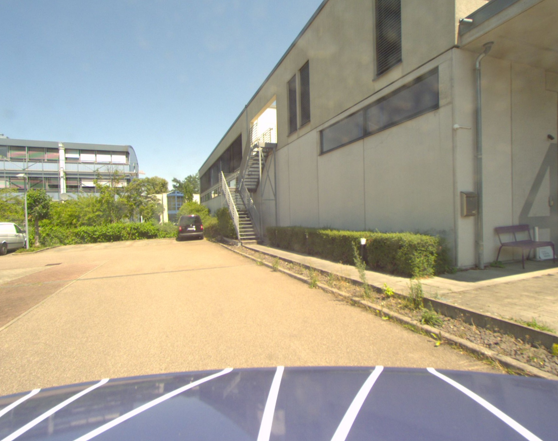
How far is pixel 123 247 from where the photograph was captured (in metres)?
18.9

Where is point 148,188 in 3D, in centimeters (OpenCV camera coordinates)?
(-1148, -279, 2583)

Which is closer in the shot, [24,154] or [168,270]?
[168,270]

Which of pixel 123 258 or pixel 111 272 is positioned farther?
pixel 123 258

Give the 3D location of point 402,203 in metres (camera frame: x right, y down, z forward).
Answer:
(3.15, -0.44, 7.45)

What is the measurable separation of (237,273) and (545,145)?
8703 millimetres

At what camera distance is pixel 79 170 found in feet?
104

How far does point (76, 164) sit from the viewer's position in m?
31.5

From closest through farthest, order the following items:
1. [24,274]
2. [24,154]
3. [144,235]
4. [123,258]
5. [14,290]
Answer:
[14,290], [24,274], [123,258], [144,235], [24,154]

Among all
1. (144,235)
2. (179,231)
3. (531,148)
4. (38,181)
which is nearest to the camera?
(531,148)

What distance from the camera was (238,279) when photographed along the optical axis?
8.13 metres

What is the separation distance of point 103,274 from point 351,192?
860 centimetres

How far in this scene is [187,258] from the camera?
12915 mm

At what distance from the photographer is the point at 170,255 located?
1427 cm

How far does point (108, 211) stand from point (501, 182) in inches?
1003

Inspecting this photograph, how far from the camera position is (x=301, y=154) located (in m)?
12.9

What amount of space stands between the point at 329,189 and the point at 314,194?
1166mm

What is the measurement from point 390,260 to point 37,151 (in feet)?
143

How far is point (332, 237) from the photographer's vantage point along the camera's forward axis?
847cm

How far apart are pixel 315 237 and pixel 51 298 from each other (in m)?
7.02

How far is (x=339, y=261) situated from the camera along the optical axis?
8.16 m

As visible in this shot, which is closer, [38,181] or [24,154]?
[24,154]

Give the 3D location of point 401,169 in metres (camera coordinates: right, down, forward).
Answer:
(3.12, -1.30, 7.46)
